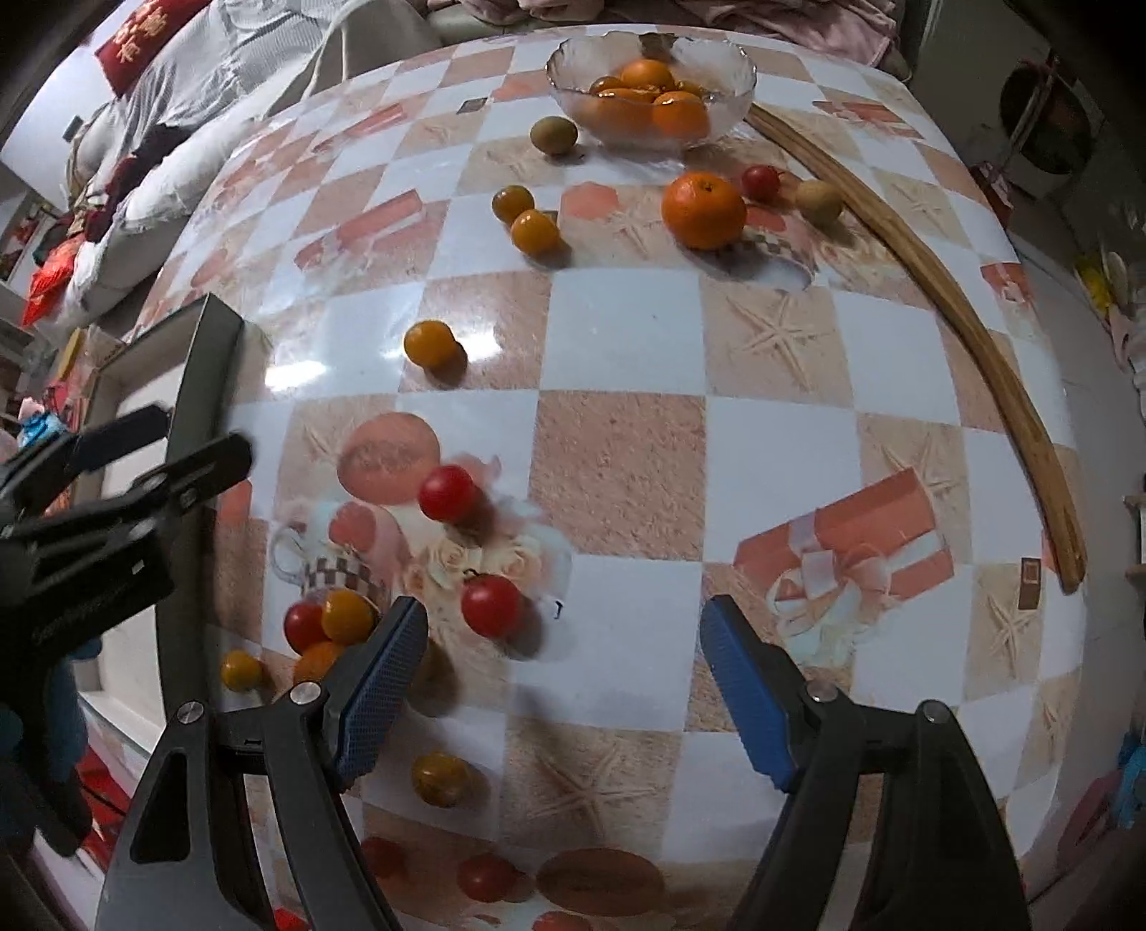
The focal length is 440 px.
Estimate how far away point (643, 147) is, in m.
0.188
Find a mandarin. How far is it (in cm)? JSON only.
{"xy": [702, 203], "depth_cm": 15.0}
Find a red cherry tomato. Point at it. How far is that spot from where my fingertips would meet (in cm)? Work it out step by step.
Where the fingertips would meet: pixel (565, 610), depth ~ 12.9 cm
Red cherry tomato: pixel (491, 606), depth ~ 14.0 cm
Forward = object depth - fingertip depth = 14.0 - 12.9 = 1.1 cm
Right of the fingertips ~ -2.4 cm
Down from the fingertips ~ 0.2 cm
Straight-line distance = sqrt(forward**2 + right**2 + down**2) = sqrt(1.1**2 + (-2.4)**2 + 0.2**2) = 2.6 cm
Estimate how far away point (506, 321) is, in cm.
18.3
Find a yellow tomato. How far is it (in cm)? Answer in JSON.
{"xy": [429, 344], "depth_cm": 16.9}
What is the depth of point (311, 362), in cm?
19.8
